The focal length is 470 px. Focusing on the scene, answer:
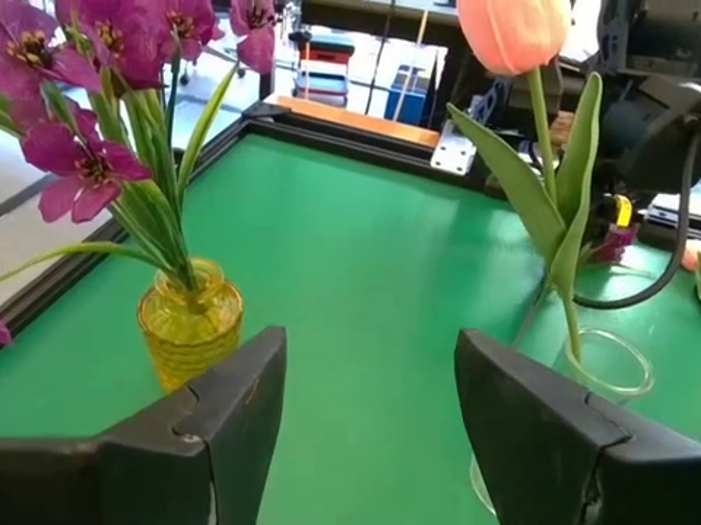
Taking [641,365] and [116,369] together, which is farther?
[641,365]

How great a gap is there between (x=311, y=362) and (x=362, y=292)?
0.106 metres

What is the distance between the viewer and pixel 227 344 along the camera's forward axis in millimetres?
326

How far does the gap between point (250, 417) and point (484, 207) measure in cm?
61.0

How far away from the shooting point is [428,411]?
0.382 metres

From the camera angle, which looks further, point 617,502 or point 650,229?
point 650,229

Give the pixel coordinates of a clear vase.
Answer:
(600, 362)

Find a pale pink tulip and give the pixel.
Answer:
(514, 29)

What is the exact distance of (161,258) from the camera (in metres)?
0.265

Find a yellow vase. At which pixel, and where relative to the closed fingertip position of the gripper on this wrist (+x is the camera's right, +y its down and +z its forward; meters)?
(190,317), offset (-0.112, 0.016, 0.200)

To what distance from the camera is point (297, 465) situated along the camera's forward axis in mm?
330

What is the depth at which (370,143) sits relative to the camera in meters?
0.726

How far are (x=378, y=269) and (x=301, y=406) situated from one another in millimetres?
191

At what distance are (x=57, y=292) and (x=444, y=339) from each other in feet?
1.166

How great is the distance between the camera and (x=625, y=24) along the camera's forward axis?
0.372 m

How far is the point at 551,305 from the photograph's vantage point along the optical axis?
0.508m

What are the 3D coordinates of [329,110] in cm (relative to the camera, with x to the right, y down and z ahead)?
(-3.8, -26.3, 81.7)

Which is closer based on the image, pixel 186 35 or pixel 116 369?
pixel 186 35

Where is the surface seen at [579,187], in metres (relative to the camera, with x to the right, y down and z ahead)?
(0.101, -0.033, 0.214)

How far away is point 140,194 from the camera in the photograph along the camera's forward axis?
223mm
